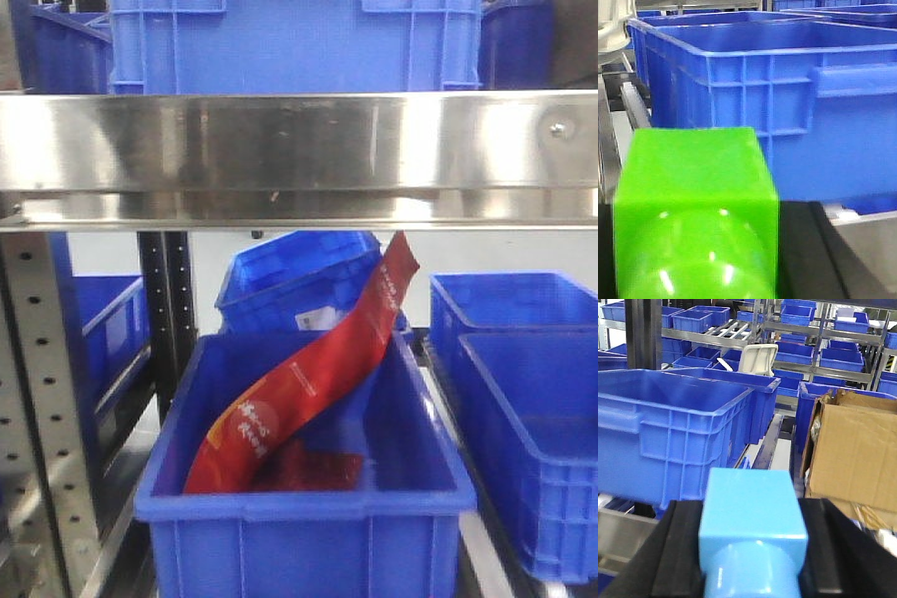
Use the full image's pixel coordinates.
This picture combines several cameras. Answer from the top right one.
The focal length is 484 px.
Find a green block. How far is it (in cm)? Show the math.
Position in the image: (696, 197)
Edges: (614, 241), (778, 240)
Span in pixels = √((778 − 614)² + (241 − 240)²) = 164 px
Real span ≈ 3.1 cm
Depth = focal length × real span / span in pixels = 484 × 3.1 / 164 = 9.1 cm
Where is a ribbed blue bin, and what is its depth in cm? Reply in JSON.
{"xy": [817, 89], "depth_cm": 43.6}
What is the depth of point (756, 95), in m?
0.443
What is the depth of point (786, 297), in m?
0.085
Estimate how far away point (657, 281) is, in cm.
8.0
